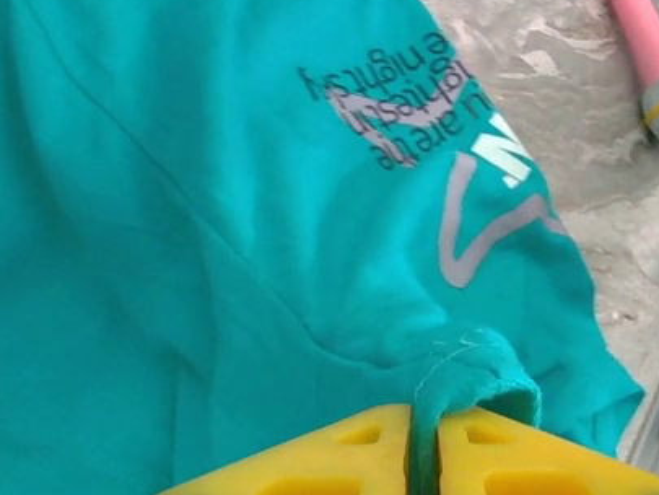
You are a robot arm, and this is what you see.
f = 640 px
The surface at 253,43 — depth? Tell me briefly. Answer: Depth: 283 millimeters.
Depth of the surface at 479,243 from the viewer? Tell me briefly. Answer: Around 307 millimeters.
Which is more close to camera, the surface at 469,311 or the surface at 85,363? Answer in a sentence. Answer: Pretty sure it's the surface at 85,363.
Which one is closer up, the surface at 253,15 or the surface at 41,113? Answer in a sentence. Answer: The surface at 41,113 is closer.
